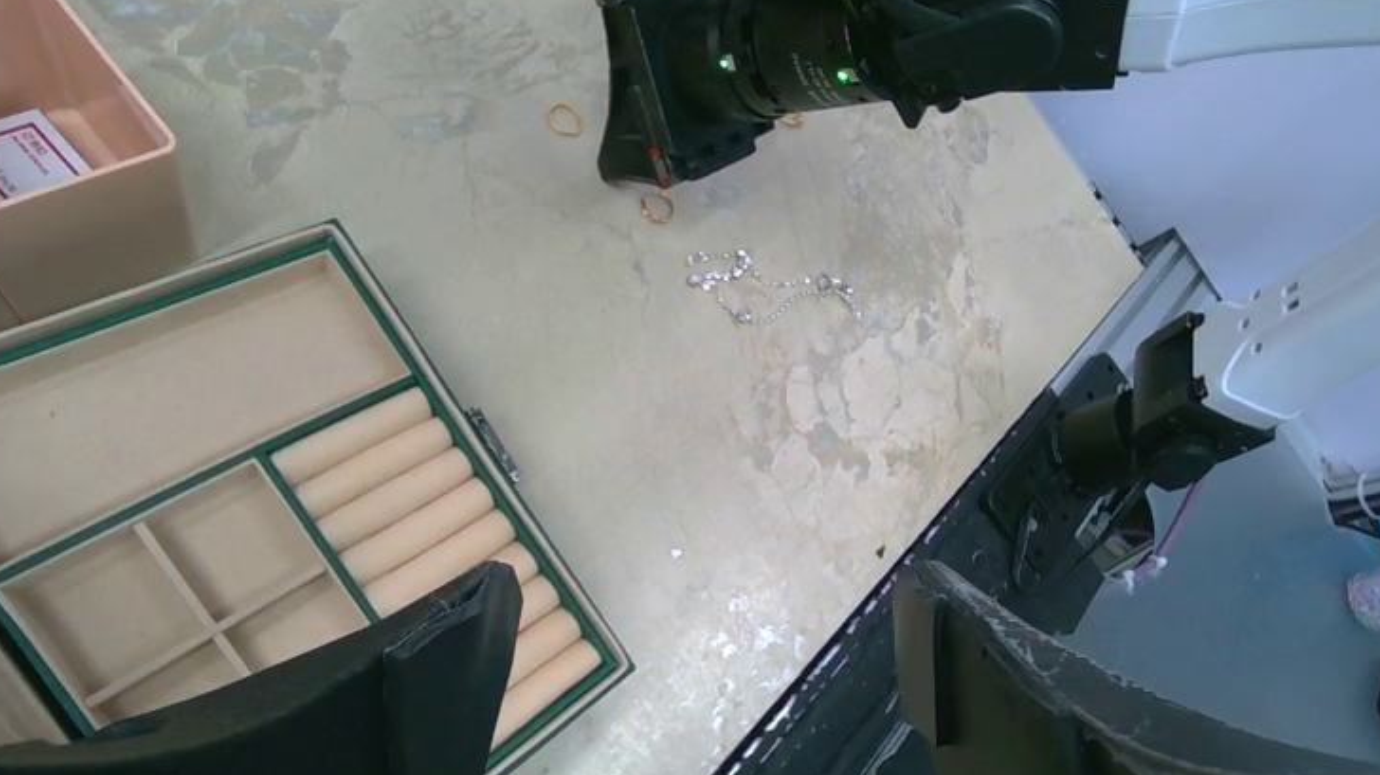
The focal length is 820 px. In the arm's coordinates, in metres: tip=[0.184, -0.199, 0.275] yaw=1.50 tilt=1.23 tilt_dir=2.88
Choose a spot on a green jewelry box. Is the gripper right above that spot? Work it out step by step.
Green jewelry box: at (224, 472)
Spot straight below the gripper: (460, 673)
Offset right in the picture ≈ -0.102 m
Offset up in the picture ≈ 0.062 m
Picture right, in the arm's axes = (cos(yaw), sin(yaw)) = (cos(1.50), sin(1.50)) = (0.071, 0.997)
Picture up, in the arm's axes = (-sin(yaw), cos(yaw)) = (-0.997, 0.071)
Move = offset right * picture right + offset up * picture up = -0.102 * (0.071, 0.997) + 0.062 * (-0.997, 0.071) = (-0.069, -0.097) m
Target = tip + move = (0.184, -0.199) + (-0.069, -0.097) = (0.115, -0.296) m
Length of the move = sqrt((-0.069)^2 + (-0.097)^2) = 0.119 m
Lined up (within 0.02 m)? 0.119 >= 0.02, so no
